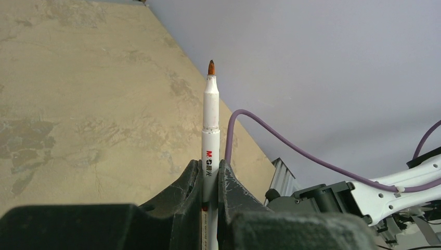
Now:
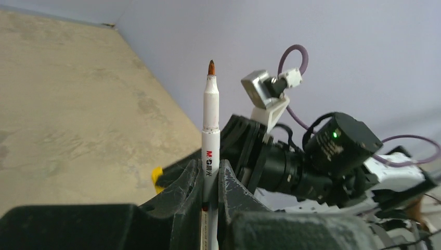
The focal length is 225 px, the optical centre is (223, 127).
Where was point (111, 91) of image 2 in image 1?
[144, 74]
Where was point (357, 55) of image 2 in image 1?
[422, 28]
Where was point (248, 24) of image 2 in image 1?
out of view
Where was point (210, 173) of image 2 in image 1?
on the gripper
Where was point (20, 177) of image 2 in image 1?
[66, 166]
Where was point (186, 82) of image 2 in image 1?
[218, 60]
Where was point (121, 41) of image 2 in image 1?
[153, 18]
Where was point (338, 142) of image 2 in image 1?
moved
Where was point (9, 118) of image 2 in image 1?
[53, 108]
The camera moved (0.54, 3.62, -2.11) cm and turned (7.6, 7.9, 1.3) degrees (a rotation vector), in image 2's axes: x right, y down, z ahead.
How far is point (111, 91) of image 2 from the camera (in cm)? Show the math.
In image 1: (144, 74)
Lens distortion: small
Corrected for the turn = (144, 74) rotated by (-7.6, -7.9, -1.3) degrees = (108, 105)
Parallax in y = 105 - 91 = 14 px
Pixels from centre = 105 - 127 = -22 px
Depth = (focal length * move down - pixels from centre * move ahead) / parallax = (225 * 3.62 - (-22) * (-2.11)) / 14 = (814.5 - 46.42) / 14 = 768.08 / 14 = 54.9 cm
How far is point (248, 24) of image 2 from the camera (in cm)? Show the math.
In image 1: out of view, so can't triangulate
Depth ≈ 69.7 cm
